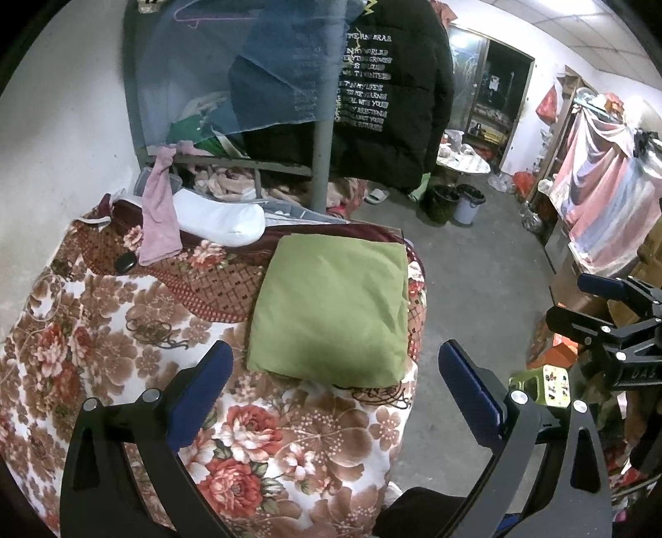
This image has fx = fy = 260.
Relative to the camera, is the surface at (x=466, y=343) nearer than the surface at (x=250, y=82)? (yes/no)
no
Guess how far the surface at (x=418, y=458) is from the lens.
80.9 cm
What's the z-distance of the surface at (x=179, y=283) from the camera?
63.4 cm
